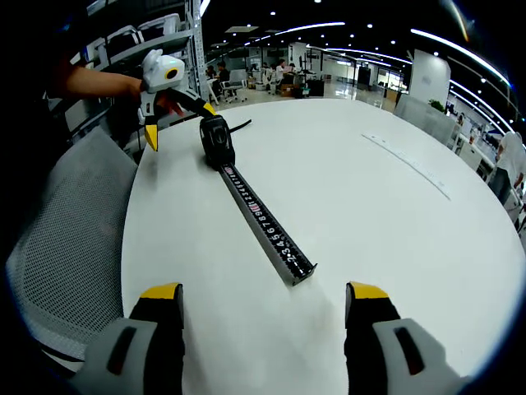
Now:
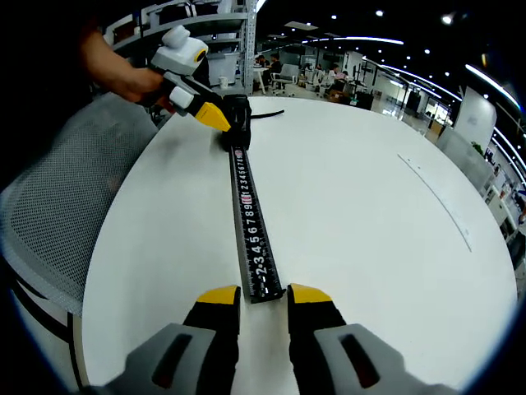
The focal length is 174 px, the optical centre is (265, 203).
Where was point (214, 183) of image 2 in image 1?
[218, 201]
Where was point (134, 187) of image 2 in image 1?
[139, 224]
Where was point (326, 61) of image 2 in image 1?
[271, 57]
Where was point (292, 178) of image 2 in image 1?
[282, 179]
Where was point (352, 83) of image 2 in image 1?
[300, 73]
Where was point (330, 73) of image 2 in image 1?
[278, 69]
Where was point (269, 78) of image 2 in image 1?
[219, 88]
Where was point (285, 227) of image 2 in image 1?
[293, 221]
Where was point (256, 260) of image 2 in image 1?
[283, 252]
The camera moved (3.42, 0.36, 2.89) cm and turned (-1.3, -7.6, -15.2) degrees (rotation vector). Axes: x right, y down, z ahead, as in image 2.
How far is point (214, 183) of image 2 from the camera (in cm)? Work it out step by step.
Match in image 1: (218, 201)
Lens distortion: small
Corrected for the turn = (218, 201) rotated by (1.3, 7.6, 15.2) degrees = (244, 188)
Parallax in x = 244 - 214 = 30 px
Pixels from centre = 244 - 265 = -21 px
Depth = (focal length * move right - pixels from centre * move ahead) / parallax = (174 * 3.42 - (-21) * 2.89) / 30 = (595.08 - (-60.69)) / 30 = 655.77 / 30 = 21.9 cm
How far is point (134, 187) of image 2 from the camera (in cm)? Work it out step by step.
Match in image 1: (139, 224)
Lens distortion: too large to triangulate
Depth by eye ≈ 20.6 cm
